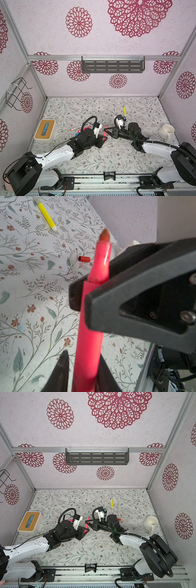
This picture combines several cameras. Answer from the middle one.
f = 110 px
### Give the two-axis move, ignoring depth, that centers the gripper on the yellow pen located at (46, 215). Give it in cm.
left by 10.6 centimetres, then up by 13.8 centimetres

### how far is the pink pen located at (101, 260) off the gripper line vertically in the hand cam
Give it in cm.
up by 7.6 centimetres

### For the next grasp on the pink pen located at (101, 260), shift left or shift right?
right

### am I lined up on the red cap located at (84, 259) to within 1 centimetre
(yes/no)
no

